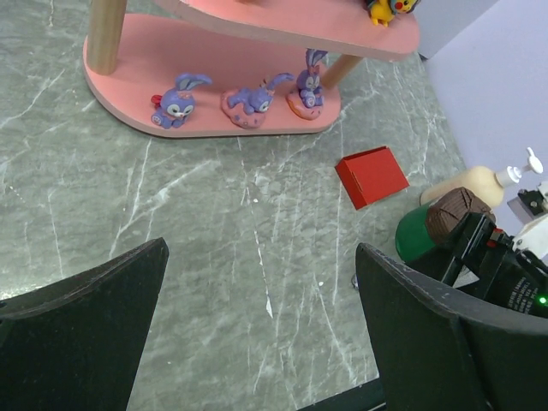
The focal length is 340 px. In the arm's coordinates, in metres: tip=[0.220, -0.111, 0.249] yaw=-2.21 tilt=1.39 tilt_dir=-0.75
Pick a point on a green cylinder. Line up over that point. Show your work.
Green cylinder: at (413, 241)
Spot straight below the gripper: (147, 318)
Error right in the image ≈ 0.370 m
Error up in the image ≈ 0.141 m
Image right, in the arm's axes = (cos(yaw), sin(yaw)) = (cos(-2.21), sin(-2.21)) = (-0.597, -0.803)
Image up, in the arm's axes = (-sin(yaw), cos(yaw)) = (0.803, -0.597)
Move = error right × image right + error up × image up = 0.370 × (-0.597, -0.803) + 0.141 × (0.803, -0.597) = (-0.108, -0.381) m
Goal = tip + move = (0.220, -0.111) + (-0.108, -0.381) = (0.112, -0.492) m
Length of the move = √((-0.108)² + (-0.381)²) = 0.396 m
Lined up to begin with (within 0.02 m)? 0.396 ≥ 0.02, so no
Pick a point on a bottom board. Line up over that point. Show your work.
Bottom board: at (160, 47)
Spot straight below the gripper: (147, 318)
Error right in the image ≈ -0.050 m, ignoring height (the point only appears right of the landing spot because of the viewpoint)
Error up in the image ≈ 0.328 m
Image right, in the arm's axes = (cos(yaw), sin(yaw)) = (cos(-2.21), sin(-2.21)) = (-0.597, -0.803)
Image up, in the arm's axes = (-sin(yaw), cos(yaw)) = (0.803, -0.597)
Move = error right × image right + error up × image up = -0.050 × (-0.597, -0.803) + 0.328 × (0.803, -0.597) = (0.293, -0.156) m
Goal = tip + move = (0.220, -0.111) + (0.293, -0.156) = (0.513, -0.267) m
Length of the move = √(0.293² + (-0.156)²) = 0.332 m
Lined up to begin with (within 0.02 m)? 0.332 ≥ 0.02, so no
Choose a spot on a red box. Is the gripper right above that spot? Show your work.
Red box: at (372, 175)
Spot straight below the gripper: (147, 318)
Error right in the image ≈ 0.308 m
Error up in the image ≈ 0.249 m
Image right, in the arm's axes = (cos(yaw), sin(yaw)) = (cos(-2.21), sin(-2.21)) = (-0.597, -0.803)
Image up, in the arm's axes = (-sin(yaw), cos(yaw)) = (0.803, -0.597)
Move = error right × image right + error up × image up = 0.308 × (-0.597, -0.803) + 0.249 × (0.803, -0.597) = (0.016, -0.396) m
Goal = tip + move = (0.220, -0.111) + (0.016, -0.396) = (0.236, -0.507) m
Length of the move = √(0.016² + (-0.396)²) = 0.396 m
Lined up (within 0.02 m)? 0.396 ≥ 0.02, so no
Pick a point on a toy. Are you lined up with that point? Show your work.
Toy: at (174, 106)
Spot straight below the gripper: (147, 318)
Error right in the image ≈ -0.025 m, ignoring height (the point only appears right of the landing spot because of the viewpoint)
Error up in the image ≈ 0.205 m
Image right, in the arm's axes = (cos(yaw), sin(yaw)) = (cos(-2.21), sin(-2.21)) = (-0.597, -0.803)
Image up, in the arm's axes = (-sin(yaw), cos(yaw)) = (0.803, -0.597)
Move = error right × image right + error up × image up = -0.025 × (-0.597, -0.803) + 0.205 × (0.803, -0.597) = (0.180, -0.102) m
Goal = tip + move = (0.220, -0.111) + (0.180, -0.102) = (0.400, -0.213) m
Length of the move = √(0.180² + (-0.102)²) = 0.207 m
Lined up (within 0.02 m)? 0.207 ≥ 0.02, so no
